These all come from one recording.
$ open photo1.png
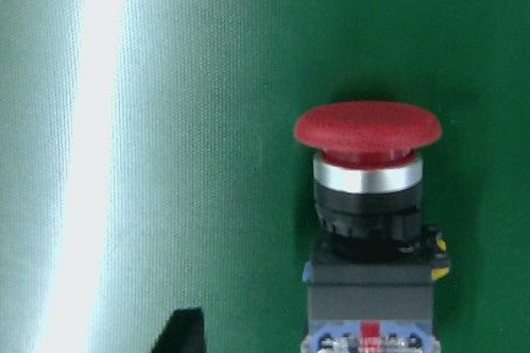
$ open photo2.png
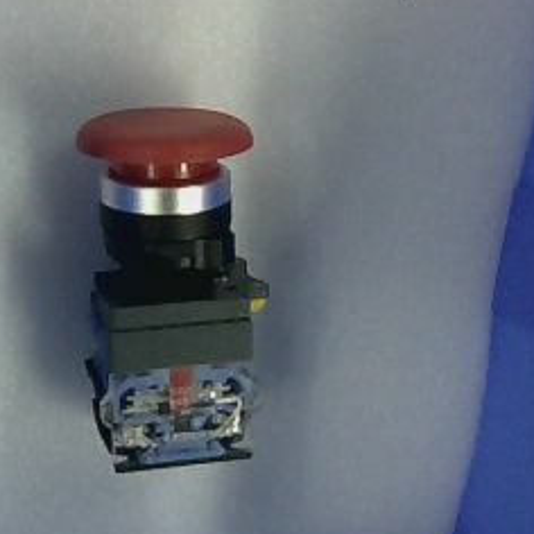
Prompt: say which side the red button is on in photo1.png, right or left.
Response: right

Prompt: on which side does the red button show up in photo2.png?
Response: left

